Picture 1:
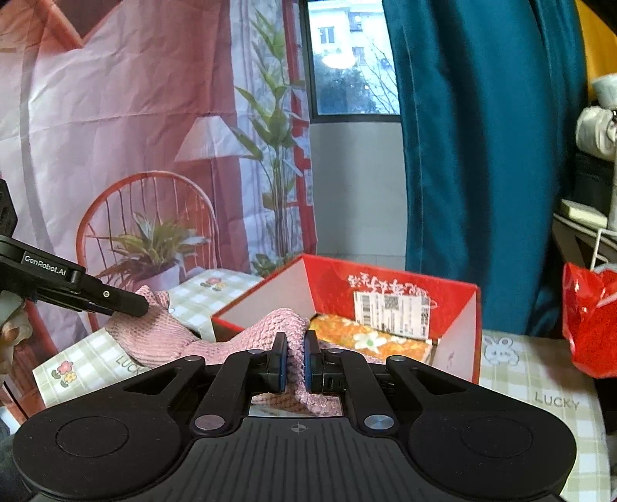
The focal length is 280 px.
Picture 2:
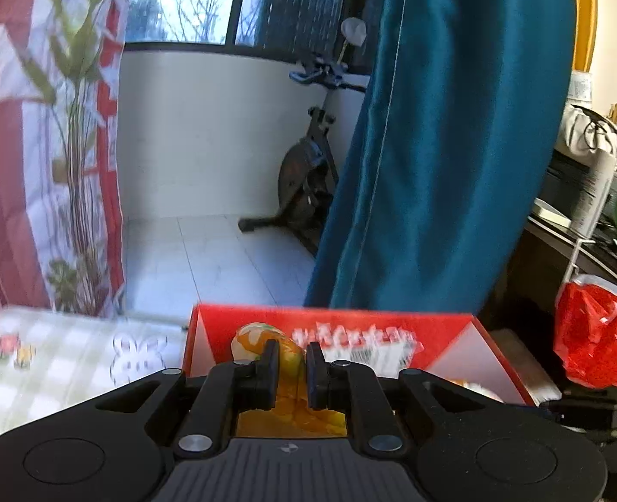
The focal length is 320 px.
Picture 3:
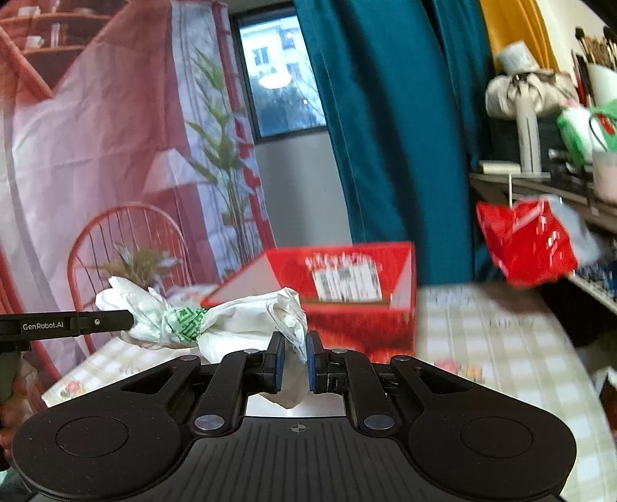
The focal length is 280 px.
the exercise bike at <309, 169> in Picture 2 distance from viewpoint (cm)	152.6
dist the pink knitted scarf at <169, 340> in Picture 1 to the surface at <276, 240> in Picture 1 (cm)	82.1
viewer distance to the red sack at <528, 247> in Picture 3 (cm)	31.1
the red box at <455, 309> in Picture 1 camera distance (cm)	38.4
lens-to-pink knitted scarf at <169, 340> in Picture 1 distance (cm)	21.9
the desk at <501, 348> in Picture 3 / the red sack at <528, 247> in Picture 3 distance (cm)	15.9
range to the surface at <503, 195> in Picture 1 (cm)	36.1
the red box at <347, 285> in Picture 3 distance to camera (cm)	55.4
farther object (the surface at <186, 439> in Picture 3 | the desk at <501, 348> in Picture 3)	desk at <501, 348> in Picture 3
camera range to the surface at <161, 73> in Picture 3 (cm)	69.9
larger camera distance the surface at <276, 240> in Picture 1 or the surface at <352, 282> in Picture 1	surface at <276, 240> in Picture 1
